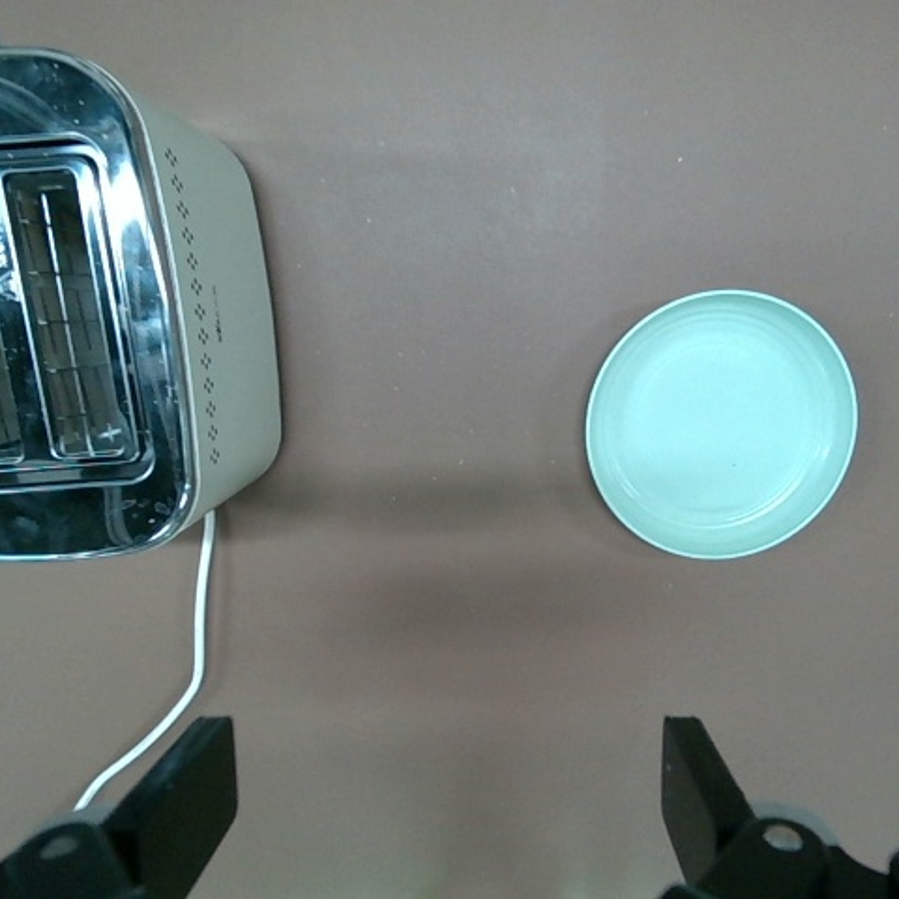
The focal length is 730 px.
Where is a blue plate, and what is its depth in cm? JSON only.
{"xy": [722, 416], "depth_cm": 54.3}
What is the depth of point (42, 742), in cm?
60.0
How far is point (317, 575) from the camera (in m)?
0.57
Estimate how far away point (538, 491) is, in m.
0.56
